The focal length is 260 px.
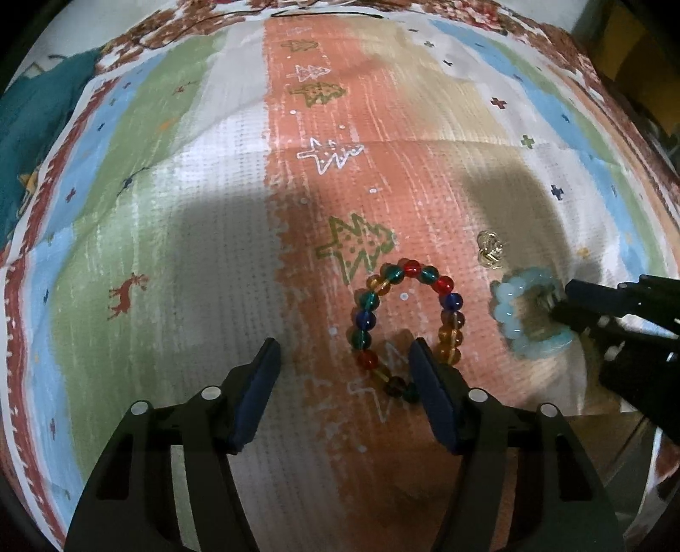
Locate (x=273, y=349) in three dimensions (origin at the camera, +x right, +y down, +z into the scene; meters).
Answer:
(-0.030, 0.029, 0.105)

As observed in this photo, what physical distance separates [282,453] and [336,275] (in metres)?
0.090

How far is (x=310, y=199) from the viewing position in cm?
14.1

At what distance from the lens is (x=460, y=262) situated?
134mm

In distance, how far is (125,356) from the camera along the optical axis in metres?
0.104

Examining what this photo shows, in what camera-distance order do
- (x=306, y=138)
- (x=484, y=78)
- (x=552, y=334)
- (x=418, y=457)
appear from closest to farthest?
(x=418, y=457)
(x=552, y=334)
(x=306, y=138)
(x=484, y=78)

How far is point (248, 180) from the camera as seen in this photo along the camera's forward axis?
143 millimetres

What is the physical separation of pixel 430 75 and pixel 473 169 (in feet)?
0.475

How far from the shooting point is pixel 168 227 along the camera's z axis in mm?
129

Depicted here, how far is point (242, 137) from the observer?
0.149 metres

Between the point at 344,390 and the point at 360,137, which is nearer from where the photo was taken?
the point at 344,390

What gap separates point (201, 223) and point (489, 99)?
0.953 ft

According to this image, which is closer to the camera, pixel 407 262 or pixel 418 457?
pixel 418 457

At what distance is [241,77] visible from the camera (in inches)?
7.32

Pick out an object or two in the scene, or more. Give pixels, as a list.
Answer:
- multicolour bead bracelet [442,285]

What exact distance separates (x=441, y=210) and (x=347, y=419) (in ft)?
0.406

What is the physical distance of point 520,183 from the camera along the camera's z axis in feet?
0.524

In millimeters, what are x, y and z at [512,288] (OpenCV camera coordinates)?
(99, 5, 131)
